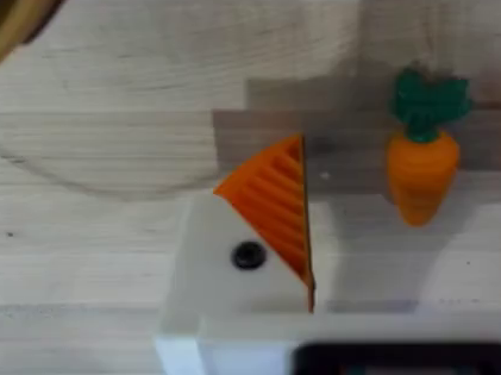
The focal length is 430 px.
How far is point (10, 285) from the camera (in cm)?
24.3
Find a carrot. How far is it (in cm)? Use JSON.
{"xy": [431, 101], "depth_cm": 17.1}
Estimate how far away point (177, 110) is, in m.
0.187
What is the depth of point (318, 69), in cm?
17.8
